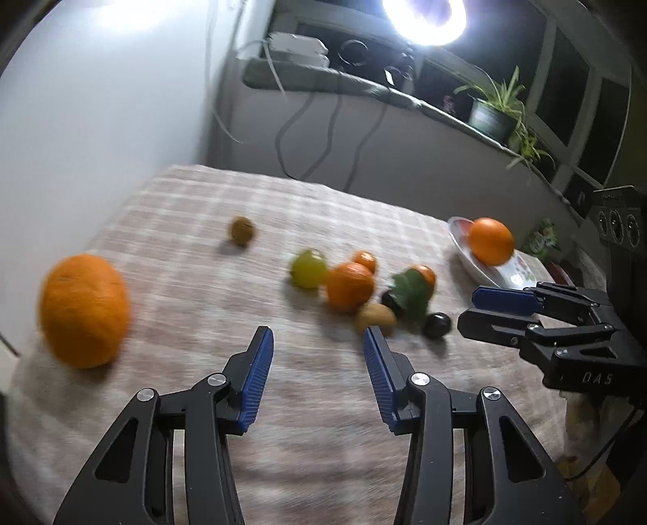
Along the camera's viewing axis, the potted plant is 49.7 centimetres out.
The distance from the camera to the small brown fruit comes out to 21.3 centimetres.
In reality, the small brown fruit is 2.5 centimetres wide.
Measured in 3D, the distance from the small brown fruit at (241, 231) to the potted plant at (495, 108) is 81.5 centimetres.
